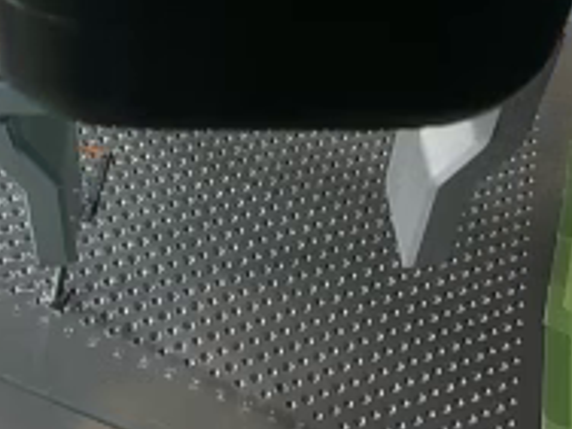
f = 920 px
Between the surface at x=205, y=181 and the surface at x=470, y=226, the distance is 24.4cm.
Between the surface at x=159, y=369 and the surface at x=381, y=147, the distance is 34.5cm.
Between the surface at x=98, y=360 and the surface at x=114, y=397, the distance is 3.1cm.
The distance between the lens and the surface at x=470, y=226 is 86.1cm.
Looking through the camera, the surface at x=98, y=360 is about 65.5cm away.
